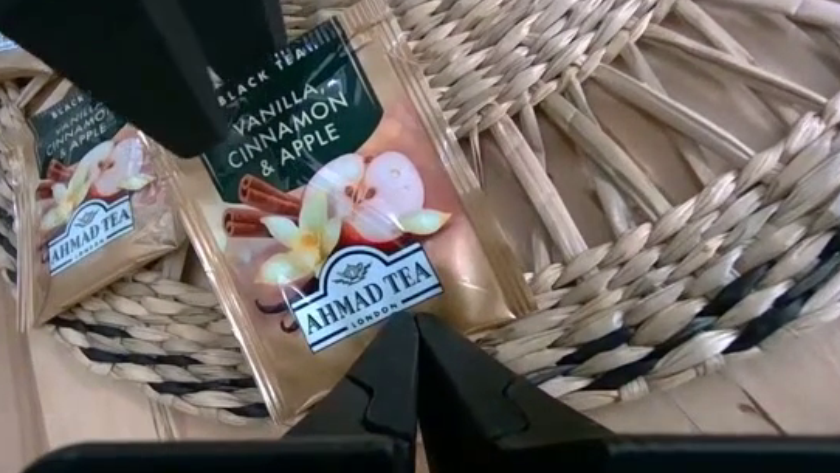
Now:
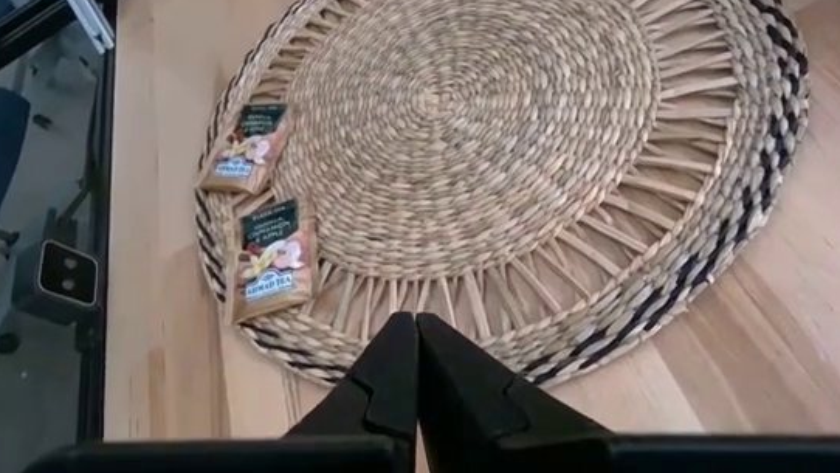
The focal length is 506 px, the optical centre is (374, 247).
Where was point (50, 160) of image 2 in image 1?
out of view
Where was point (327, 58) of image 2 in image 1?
out of view
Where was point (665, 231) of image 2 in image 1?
out of view
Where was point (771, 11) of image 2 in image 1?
out of view
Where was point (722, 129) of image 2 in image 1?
out of view
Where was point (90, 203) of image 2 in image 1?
out of view
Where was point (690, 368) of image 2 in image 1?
out of view
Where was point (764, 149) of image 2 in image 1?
out of view
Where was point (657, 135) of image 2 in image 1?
out of view
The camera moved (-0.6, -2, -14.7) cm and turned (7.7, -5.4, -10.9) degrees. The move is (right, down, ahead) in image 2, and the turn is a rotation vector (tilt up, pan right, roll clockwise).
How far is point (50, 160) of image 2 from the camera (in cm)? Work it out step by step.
Same point in image 1: out of view, so can't triangulate
Depth ~ 212.1 cm
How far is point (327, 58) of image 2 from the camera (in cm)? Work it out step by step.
Same point in image 1: out of view, so can't triangulate
Depth ~ 38.5 cm
